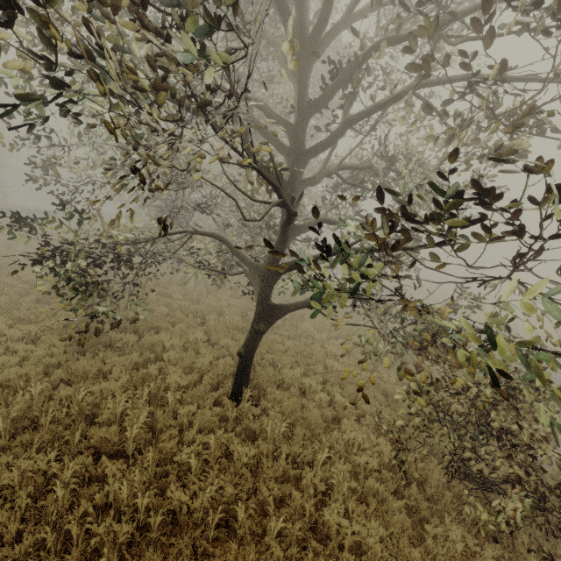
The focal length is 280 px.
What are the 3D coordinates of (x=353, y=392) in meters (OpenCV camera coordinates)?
(2.21, 3.38, 8.48)

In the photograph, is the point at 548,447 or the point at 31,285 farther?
the point at 31,285

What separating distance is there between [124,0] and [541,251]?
168 inches

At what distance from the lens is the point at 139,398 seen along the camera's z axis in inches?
242

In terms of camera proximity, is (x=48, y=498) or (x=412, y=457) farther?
(x=412, y=457)

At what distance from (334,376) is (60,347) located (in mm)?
8187

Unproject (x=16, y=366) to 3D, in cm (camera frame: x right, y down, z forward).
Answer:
(-620, 202, 658)

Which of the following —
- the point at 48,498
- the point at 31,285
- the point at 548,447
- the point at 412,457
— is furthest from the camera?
the point at 31,285

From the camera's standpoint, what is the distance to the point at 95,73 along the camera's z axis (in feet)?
7.98

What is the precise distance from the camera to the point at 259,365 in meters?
9.28

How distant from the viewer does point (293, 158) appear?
6426 mm

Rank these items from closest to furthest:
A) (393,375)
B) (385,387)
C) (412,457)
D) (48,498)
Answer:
(48,498), (412,457), (385,387), (393,375)

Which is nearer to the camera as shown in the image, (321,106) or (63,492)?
(63,492)

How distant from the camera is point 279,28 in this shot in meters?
7.94

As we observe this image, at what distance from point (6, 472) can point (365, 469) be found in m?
6.10

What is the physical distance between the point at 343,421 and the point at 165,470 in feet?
14.0

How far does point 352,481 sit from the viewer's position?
5219 millimetres

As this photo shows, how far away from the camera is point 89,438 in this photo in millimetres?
5211

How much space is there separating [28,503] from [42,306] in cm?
802

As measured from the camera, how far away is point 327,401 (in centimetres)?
807

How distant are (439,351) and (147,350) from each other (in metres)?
7.61

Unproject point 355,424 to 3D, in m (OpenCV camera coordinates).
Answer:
(1.87, 3.59, 6.98)

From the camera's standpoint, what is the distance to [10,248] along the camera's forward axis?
643 inches
